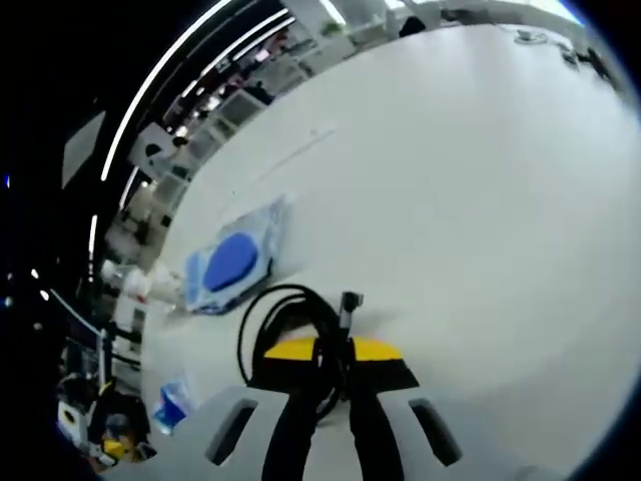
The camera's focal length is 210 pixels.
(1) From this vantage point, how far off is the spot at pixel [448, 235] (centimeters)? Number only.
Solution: 14.1
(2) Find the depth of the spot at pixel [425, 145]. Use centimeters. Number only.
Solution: 19.3
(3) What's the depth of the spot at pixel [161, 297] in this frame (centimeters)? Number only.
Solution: 25.6
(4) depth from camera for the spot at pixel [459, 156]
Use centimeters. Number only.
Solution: 16.4
